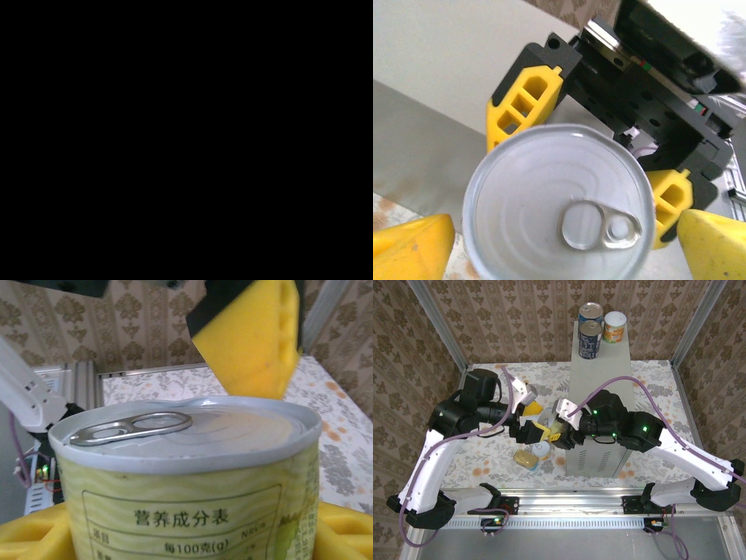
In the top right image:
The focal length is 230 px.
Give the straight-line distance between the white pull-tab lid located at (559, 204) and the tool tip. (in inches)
0.3 in
